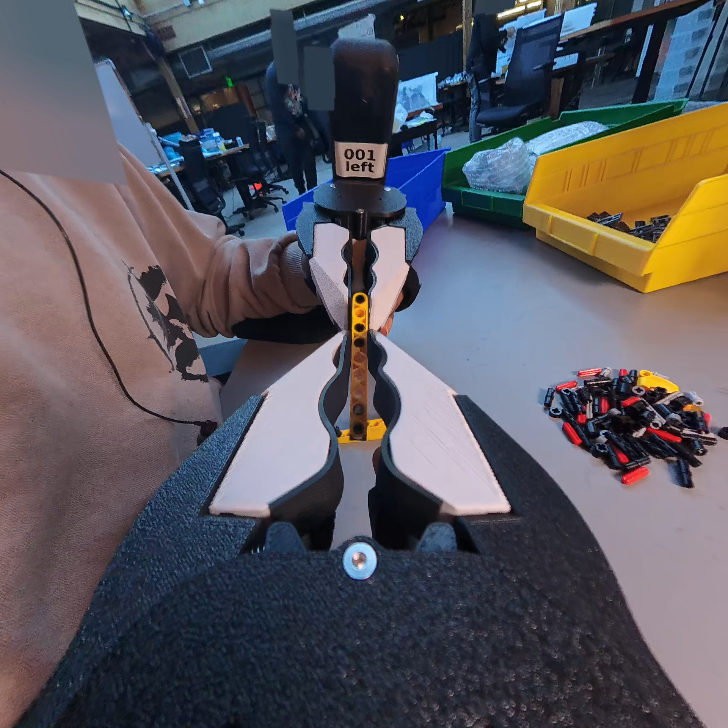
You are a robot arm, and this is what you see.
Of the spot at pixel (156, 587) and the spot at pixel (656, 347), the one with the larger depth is the spot at pixel (656, 347).
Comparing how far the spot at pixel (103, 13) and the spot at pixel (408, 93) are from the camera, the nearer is the spot at pixel (408, 93).
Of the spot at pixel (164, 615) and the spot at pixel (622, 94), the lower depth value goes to the spot at pixel (164, 615).
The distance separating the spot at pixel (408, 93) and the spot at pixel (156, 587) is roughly 3110 millimetres.
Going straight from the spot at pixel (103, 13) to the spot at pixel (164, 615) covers 7507 millimetres.
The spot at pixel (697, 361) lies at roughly 232 millimetres from the camera.
